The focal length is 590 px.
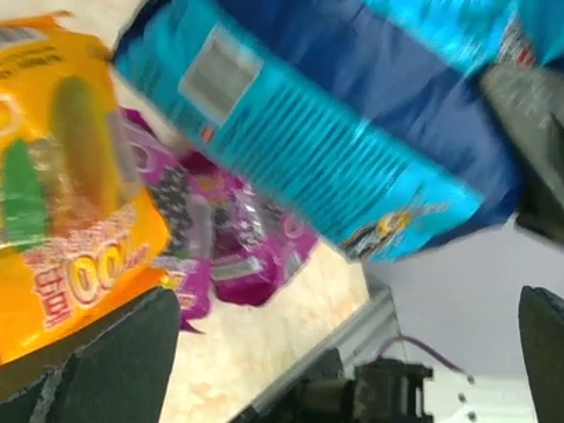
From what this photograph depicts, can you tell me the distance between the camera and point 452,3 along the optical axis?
0.660 ft

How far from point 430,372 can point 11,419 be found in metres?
0.542

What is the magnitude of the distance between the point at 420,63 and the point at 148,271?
23.0 centimetres

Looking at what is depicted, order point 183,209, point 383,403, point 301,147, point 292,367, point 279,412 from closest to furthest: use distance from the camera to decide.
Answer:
point 301,147, point 183,209, point 383,403, point 279,412, point 292,367

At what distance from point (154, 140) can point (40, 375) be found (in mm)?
389

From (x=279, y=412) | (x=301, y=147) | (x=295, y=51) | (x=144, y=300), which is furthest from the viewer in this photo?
(x=279, y=412)

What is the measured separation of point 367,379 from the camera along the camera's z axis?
58.1 centimetres

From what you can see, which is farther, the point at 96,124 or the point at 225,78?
the point at 96,124

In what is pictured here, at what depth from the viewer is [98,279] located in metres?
0.325

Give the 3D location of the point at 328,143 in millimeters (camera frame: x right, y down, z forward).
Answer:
(17, -25, 215)

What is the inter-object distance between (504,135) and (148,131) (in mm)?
316

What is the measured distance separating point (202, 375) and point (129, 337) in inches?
17.50

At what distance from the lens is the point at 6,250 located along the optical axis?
28.6 centimetres

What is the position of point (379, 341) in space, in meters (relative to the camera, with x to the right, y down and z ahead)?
(0.144, 0.190, 0.859)

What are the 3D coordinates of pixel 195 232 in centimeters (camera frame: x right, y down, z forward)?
(-6.5, 1.6, 46.5)

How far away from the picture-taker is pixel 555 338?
0.115 m

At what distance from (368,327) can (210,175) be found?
1.365 ft

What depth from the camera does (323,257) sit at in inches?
30.18

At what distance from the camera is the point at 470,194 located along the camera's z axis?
230 mm

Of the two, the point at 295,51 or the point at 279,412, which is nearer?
the point at 295,51

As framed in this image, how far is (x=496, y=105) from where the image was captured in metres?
0.216

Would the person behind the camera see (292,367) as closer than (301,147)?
No

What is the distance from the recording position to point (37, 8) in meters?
0.465
